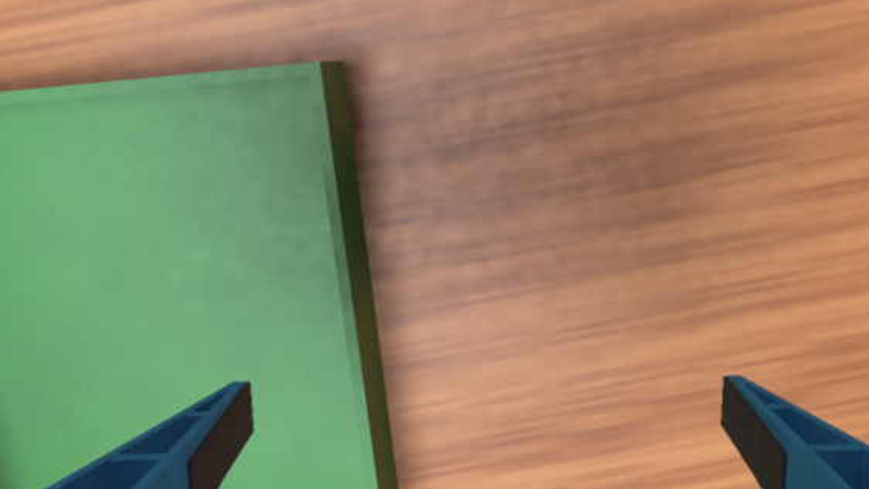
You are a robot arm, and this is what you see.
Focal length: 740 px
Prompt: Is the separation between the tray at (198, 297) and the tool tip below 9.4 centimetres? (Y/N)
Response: N

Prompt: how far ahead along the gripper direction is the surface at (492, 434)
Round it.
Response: In the gripper's forward direction, the gap from the tips to the surface at (492, 434) measures 9 centimetres.

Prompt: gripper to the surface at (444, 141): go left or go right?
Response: The lateral correction needed for the surface at (444, 141) is to the left.

